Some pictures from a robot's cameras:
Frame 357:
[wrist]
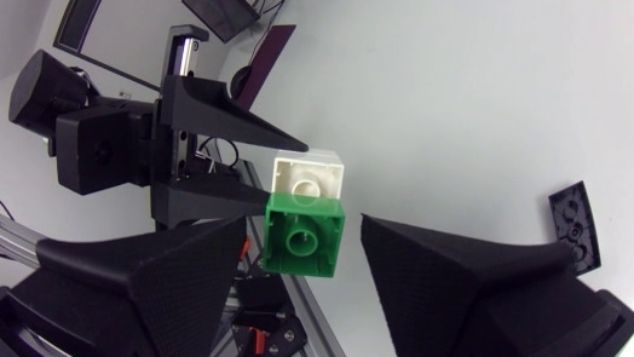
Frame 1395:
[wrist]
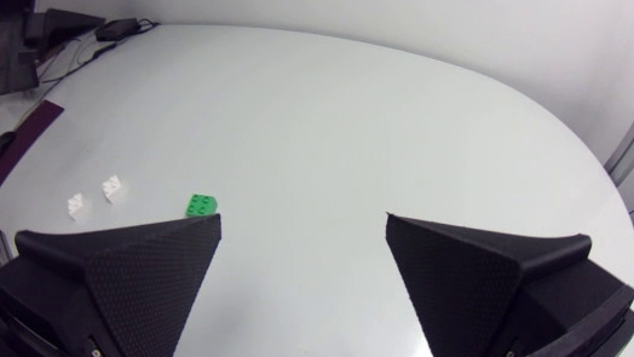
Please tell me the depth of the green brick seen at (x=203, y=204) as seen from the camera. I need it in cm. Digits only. 32.7
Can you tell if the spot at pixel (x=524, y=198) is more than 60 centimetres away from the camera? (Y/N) N
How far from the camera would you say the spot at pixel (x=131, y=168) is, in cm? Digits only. 38.5
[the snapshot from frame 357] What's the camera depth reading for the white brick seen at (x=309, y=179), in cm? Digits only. 12.1
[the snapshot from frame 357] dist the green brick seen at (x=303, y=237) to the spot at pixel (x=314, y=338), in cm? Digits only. 21.5
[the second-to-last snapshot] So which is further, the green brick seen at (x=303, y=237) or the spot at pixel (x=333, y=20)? spot at pixel (x=333, y=20)
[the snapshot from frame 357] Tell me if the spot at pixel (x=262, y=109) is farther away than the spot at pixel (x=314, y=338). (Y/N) Y
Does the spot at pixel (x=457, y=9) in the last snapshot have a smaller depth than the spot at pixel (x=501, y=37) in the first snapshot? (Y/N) N
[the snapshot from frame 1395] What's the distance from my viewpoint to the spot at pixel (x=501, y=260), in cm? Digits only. 5.0
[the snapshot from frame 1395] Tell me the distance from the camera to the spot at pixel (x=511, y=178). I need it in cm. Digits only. 36.6
